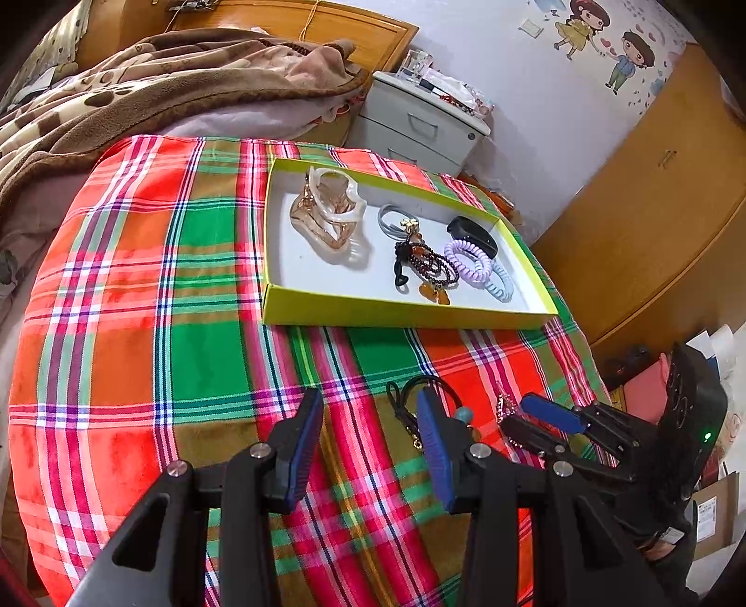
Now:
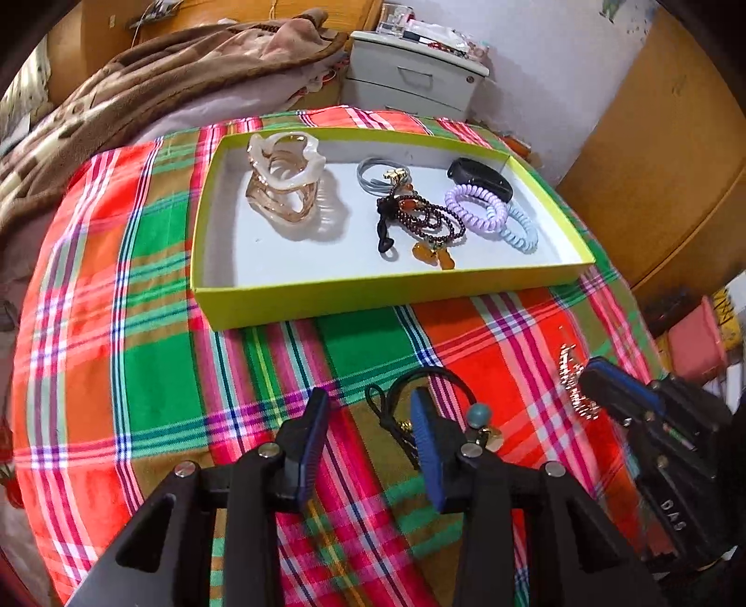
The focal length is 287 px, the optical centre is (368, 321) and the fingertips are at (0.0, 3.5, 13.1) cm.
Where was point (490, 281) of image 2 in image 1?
[475, 318]
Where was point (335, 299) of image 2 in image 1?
[364, 314]
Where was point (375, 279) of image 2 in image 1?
[395, 304]
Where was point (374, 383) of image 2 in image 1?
[392, 381]
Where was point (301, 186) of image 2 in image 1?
[348, 222]
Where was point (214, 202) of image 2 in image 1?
[268, 215]
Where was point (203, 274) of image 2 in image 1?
[266, 275]
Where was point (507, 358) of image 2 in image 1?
[483, 378]
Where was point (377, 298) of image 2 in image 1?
[394, 319]
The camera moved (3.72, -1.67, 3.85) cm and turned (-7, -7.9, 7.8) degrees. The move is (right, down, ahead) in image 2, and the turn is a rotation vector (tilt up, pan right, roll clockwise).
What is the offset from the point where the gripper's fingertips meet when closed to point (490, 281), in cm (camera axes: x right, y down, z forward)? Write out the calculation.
Match in image 1: (475, 318)
Lens distortion: small
Without the rotation = (475, 318) rotated by (7, 7.9, -7.8) degrees = (520, 263)
Shift in x = 520 − 490 = 30 px
Pixels from centre = 520 − 368 = 152 px
Depth = (focal length × move right − pixels from centre × move ahead) / shift = (287 × 3.72 − 152 × 3.85) / 30 = (1067.64 − 585.2) / 30 = 482.44 / 30 = 16.1 cm
Right of the camera ≈ 7.4 cm
Down from the camera ≈ -2.4 cm
Offset = (right, down, depth) − fingertips = (7.4, -2.4, 16.1) − (0.0, 3.5, 13.1) = (7.4, -5.9, 3.0) cm
Is that point where the fingertips would close? no
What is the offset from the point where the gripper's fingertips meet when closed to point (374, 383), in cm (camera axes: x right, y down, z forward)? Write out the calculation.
Match in image 1: (392, 381)
Lens distortion: small
Without the rotation = (392, 381) rotated by (7, 7.9, -7.8) degrees = (437, 340)
Shift in x = 437 − 374 = 63 px
Pixels from centre = 437 − 368 = 69 px
Depth = (focal length × move right − pixels from centre × move ahead) / shift = (287 × 3.72 − 69 × 3.85) / 63 = (1067.64 − 265.65) / 63 = 801.99 / 63 = 12.7 cm
Right of the camera = (x − centre x) × depth / focal length = (374 − 368) × 12.7 / 287 = 0.3 cm
Down from the camera = (y − centre y) × depth / focal length = (383 − 321) × 12.7 / 287 = 2.7 cm
Offset = (right, down, depth) − fingertips = (0.3, 2.7, 12.7) − (0.0, 3.5, 13.1) = (0.3, -0.8, -0.4) cm
Is that point where the fingertips would close? yes
